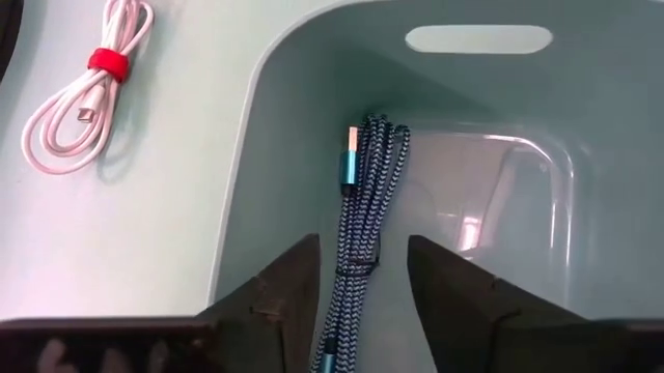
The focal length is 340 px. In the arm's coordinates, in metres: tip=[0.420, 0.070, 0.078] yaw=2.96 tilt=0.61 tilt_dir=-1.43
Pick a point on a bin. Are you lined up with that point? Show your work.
Bin: pixel (531, 188)
Going straight down, the gripper lands at: (384, 255)
Error right in the image ~ 0.075 m
Error up in the image ~ 0.031 m
Image right, in the arm's axes = (cos(yaw), sin(yaw)) = (cos(2.96), sin(2.96)) = (-0.984, 0.181)
Image up, in the arm's axes = (-sin(yaw), cos(yaw)) = (-0.181, -0.984)
Move = error right * image right + error up * image up = 0.075 * (-0.984, 0.181) + 0.031 * (-0.181, -0.984) = (-0.079, -0.017) m
Target = tip + move = (0.420, 0.070) + (-0.079, -0.017) = (0.341, 0.053) m
Distance to move = sqrt((-0.079)**2 + (-0.017)**2) = 0.081 m
Lined up (within 0.02 m)? 0.081 >= 0.02, so no
